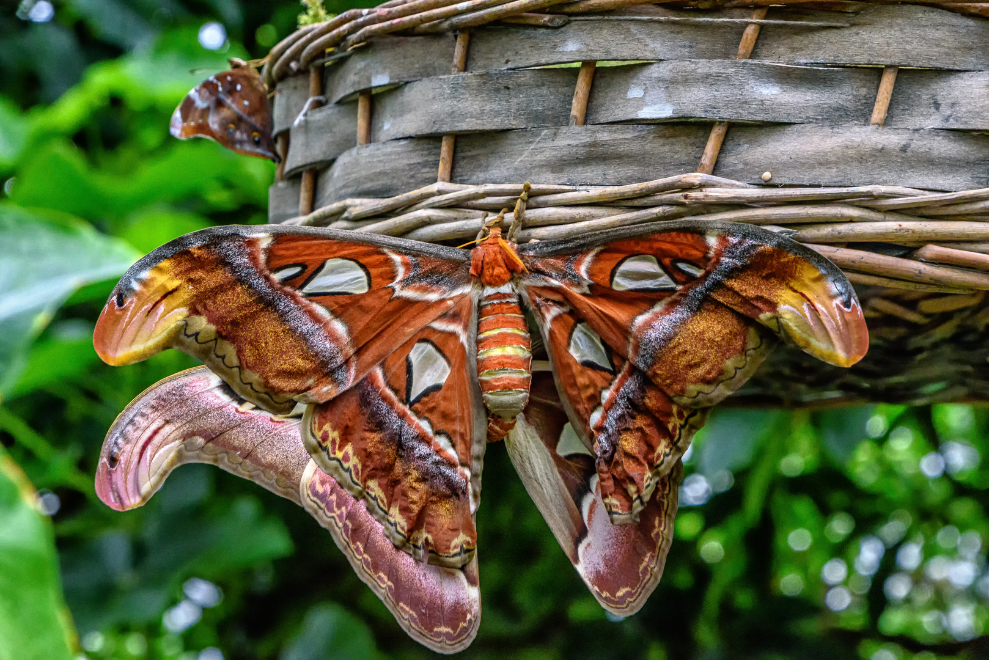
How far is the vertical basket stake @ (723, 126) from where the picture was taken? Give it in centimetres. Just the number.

35.1

